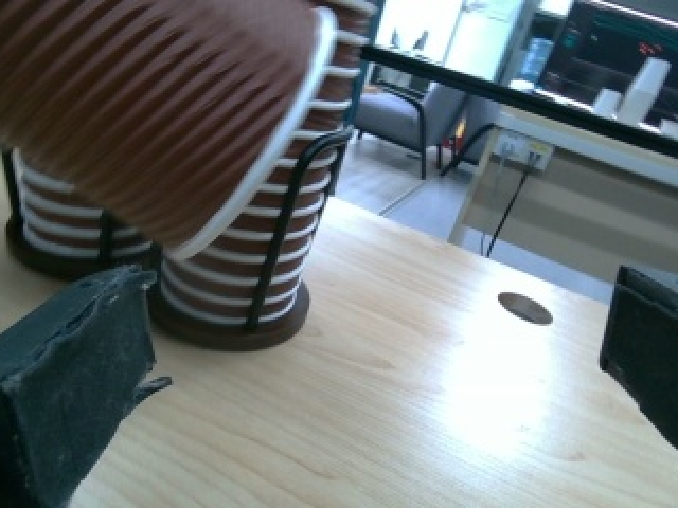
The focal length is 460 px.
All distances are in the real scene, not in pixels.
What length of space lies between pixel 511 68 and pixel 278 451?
4.796m

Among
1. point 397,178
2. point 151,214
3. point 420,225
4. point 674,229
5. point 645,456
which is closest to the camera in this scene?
point 151,214

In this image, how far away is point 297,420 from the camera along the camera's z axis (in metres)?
0.227

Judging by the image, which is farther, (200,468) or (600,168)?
(600,168)

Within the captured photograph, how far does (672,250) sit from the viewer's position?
55.60 inches

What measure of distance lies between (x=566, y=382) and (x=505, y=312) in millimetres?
84

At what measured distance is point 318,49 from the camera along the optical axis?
116 millimetres

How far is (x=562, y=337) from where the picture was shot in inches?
14.91

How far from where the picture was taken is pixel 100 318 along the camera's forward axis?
72mm

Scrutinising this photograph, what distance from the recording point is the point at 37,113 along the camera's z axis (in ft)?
0.338

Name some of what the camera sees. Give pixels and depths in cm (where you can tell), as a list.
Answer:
- black wire holder (274, 250)
- held cup (121, 104): 10.2 cm

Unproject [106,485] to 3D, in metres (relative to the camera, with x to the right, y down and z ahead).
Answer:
(-0.088, 0.088, 0.173)

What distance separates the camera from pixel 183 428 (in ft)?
0.672

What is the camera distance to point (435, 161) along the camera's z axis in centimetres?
382.1

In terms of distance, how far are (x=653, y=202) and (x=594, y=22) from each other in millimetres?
691

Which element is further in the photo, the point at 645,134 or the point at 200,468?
the point at 645,134

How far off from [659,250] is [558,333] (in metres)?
1.325

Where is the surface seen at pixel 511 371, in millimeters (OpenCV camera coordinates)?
(118, 81, 315)
